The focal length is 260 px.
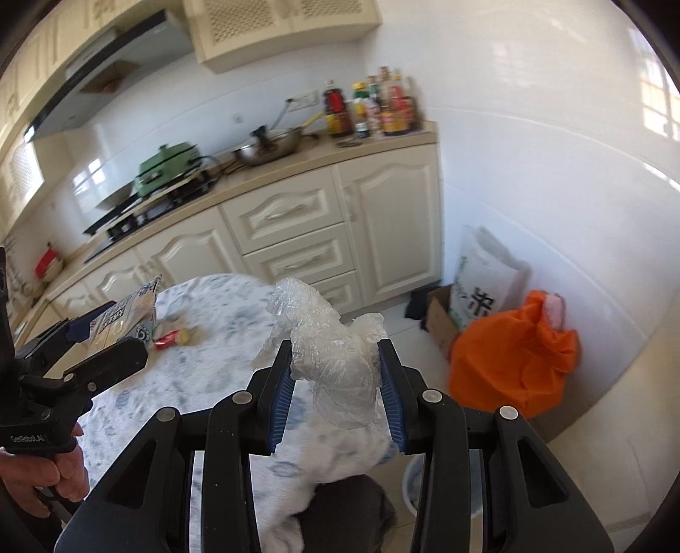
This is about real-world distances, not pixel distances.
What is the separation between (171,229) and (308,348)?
912 mm

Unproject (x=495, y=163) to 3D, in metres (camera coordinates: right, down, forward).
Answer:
(0.458, -0.326, 0.588)

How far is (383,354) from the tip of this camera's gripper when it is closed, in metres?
0.033

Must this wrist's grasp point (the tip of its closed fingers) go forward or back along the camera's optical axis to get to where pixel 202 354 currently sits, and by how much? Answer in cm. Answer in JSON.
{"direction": "forward", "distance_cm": 21.0}

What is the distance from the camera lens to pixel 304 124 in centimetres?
92.7

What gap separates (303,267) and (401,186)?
0.483m

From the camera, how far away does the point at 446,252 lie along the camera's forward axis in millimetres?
1083

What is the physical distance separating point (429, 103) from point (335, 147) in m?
0.394

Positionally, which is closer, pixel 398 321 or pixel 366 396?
pixel 366 396

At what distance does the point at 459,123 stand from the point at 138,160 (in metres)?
1.527

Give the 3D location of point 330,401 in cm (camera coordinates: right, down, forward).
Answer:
(-0.1, 5.5, 10.9)

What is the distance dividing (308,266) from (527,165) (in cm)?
82.5

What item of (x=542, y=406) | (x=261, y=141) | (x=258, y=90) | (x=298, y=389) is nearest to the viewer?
(x=298, y=389)

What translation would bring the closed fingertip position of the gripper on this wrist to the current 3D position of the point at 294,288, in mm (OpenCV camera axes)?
(-22, -32, 10)

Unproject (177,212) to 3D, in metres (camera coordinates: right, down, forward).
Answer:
(-0.533, -0.230, 0.765)

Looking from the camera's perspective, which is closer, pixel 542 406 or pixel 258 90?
pixel 542 406

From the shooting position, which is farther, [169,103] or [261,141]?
[169,103]

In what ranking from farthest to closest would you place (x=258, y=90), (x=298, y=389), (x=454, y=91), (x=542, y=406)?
(x=258, y=90)
(x=454, y=91)
(x=542, y=406)
(x=298, y=389)

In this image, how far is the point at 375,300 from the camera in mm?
1204

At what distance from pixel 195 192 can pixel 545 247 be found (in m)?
1.203

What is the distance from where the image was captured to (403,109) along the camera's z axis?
0.791m

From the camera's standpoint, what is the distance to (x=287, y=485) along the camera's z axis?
18.3cm

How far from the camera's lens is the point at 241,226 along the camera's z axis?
85.8 centimetres

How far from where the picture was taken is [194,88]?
921 millimetres

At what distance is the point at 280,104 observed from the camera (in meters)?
1.088

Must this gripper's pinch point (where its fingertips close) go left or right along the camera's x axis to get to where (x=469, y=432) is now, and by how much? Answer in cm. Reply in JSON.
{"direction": "right", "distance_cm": 4.0}

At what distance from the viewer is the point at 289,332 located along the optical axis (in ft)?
0.400
